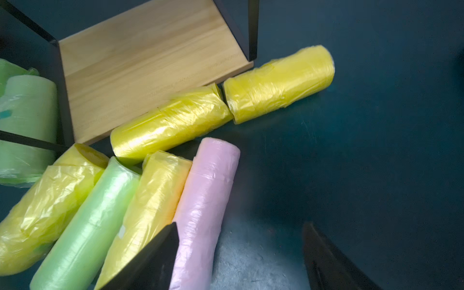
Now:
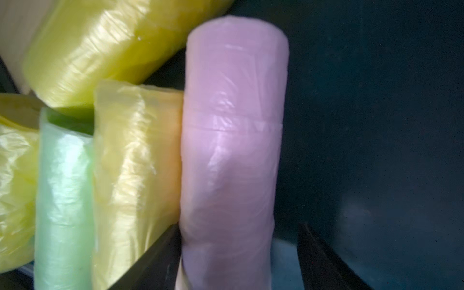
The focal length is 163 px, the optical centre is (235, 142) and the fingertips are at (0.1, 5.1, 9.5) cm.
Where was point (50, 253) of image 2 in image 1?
[75, 246]
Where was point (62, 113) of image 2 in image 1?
[123, 160]
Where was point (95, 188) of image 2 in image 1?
[136, 199]
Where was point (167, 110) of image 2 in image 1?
[184, 167]
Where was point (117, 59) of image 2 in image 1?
[163, 142]
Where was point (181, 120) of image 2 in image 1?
[189, 172]
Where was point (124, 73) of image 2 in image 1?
[163, 148]
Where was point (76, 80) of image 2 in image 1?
[139, 147]
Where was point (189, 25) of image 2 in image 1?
[197, 135]
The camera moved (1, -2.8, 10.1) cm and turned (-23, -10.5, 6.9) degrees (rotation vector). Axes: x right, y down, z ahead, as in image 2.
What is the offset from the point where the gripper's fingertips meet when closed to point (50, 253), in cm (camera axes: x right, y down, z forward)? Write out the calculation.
Same point in image 1: (75, 246)
Lens distortion: small
Corrected for the turn = (75, 246) rotated by (23, 10.5, -6.9) degrees = (149, 174)
Disparity in x = 149 - 50 = 99 px
Pixels from centre = 149 - 235 = -86 px
Depth = (focal length * move right - pixels from centre * move ahead) / disparity = (163 * 1 - (-86) * 10.1) / 99 = (163 - (-868.6)) / 99 = 1031.6 / 99 = 10.4 cm
Right of the camera ~ -11.8 cm
Down from the camera ~ 6.6 cm
Offset = (right, down, depth) - fingertips = (-11.8, 6.6, 10.4) - (0.1, 5.1, 9.5) = (-11.9, 1.5, 0.9) cm
Between the fingers? no
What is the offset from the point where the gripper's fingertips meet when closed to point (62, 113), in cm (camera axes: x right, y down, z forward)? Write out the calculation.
Same point in image 1: (123, 160)
Lens distortion: small
Corrected for the turn = (123, 160) rotated by (23, 10.5, -6.9) degrees = (160, 106)
Disparity in x = 160 - 62 = 98 px
Pixels from centre = 160 - 235 = -75 px
Depth = (focal length * move right - pixels from centre * move ahead) / disparity = (163 * 1 - (-75) * 10.1) / 98 = (163 - (-757.5)) / 98 = 920.5 / 98 = 9.4 cm
Right of the camera ~ -10.0 cm
Down from the camera ~ -1.5 cm
Offset = (right, down, depth) - fingertips = (-10.0, -1.5, 9.4) - (0.1, 5.1, 9.5) = (-10.1, -6.6, -0.1) cm
Between the fingers? no
